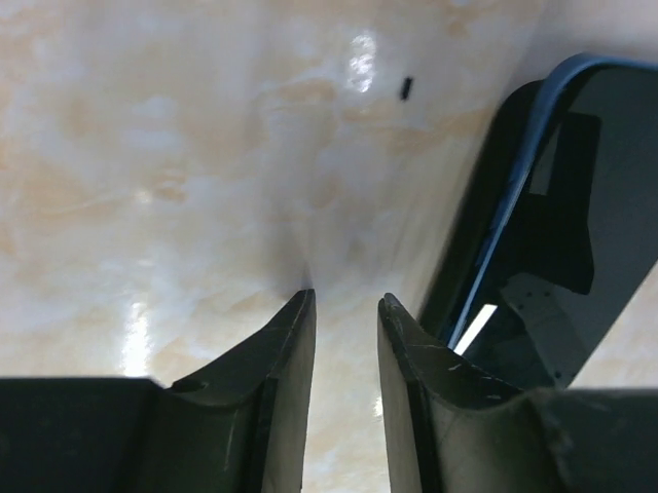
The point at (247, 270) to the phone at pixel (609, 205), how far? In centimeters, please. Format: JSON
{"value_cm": 11.8}
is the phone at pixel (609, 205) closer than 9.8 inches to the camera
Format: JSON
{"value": true}
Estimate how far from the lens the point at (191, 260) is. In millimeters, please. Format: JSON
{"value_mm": 132}
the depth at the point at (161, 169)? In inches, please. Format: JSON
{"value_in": 4.5}
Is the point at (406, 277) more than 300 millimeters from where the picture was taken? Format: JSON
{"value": false}
